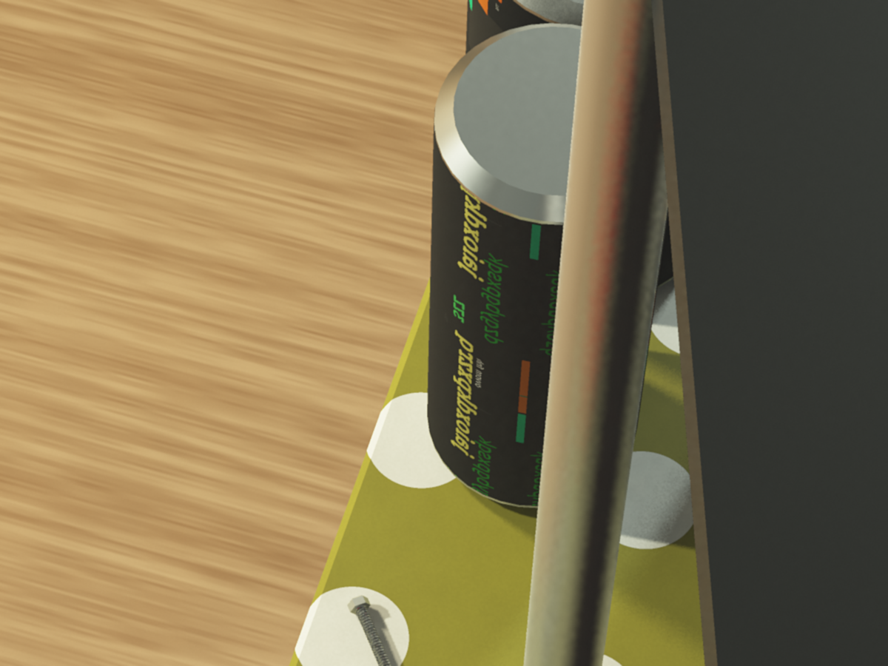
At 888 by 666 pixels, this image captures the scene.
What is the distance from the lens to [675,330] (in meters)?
0.77

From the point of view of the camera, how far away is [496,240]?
63.8cm

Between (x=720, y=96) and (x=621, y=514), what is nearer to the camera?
(x=720, y=96)

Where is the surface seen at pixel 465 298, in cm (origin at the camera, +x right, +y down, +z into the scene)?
(0.5, -0.8, 66.6)

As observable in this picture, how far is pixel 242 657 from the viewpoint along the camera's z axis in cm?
141.9

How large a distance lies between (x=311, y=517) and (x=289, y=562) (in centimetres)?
2.7

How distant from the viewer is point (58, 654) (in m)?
1.42

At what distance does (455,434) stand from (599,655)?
91 millimetres

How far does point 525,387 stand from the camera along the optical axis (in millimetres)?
685

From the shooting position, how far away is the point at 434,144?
64.4 centimetres

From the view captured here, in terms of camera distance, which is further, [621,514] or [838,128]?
[621,514]

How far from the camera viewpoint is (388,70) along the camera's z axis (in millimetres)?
1606

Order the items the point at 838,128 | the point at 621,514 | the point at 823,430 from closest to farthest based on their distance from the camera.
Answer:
the point at 823,430, the point at 838,128, the point at 621,514

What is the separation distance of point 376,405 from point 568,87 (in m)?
0.86

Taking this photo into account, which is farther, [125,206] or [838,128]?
[125,206]

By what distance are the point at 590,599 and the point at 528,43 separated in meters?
0.12

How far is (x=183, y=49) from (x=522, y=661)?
0.94 m

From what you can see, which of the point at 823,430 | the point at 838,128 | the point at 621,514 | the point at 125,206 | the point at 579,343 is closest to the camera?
the point at 823,430

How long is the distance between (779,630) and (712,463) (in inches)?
0.99

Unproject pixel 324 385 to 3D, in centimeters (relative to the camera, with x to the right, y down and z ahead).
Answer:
(-6.0, 2.6, 150.0)

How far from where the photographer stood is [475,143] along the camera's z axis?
63.2cm

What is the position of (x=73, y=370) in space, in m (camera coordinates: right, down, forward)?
(-0.188, 0.019, 1.502)

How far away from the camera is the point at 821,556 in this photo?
1.250ft
